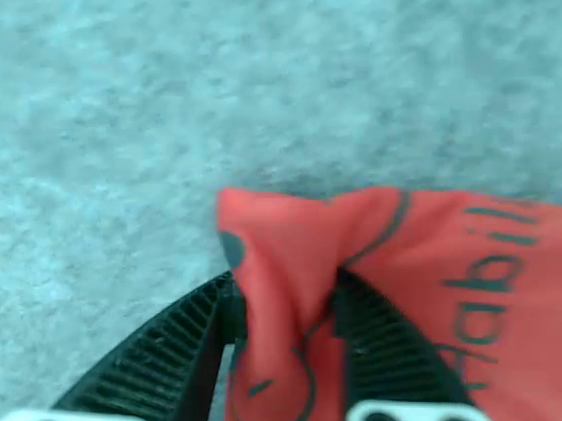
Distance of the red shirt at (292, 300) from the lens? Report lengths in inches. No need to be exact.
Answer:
5 inches
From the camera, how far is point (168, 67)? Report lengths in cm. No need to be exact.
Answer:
12 centimeters
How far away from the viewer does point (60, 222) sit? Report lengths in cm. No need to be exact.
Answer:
13 centimeters
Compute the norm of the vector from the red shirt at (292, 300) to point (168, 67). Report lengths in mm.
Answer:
70 millimeters
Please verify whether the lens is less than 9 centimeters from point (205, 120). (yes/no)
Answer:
no
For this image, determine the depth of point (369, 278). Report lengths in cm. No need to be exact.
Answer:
12 centimeters
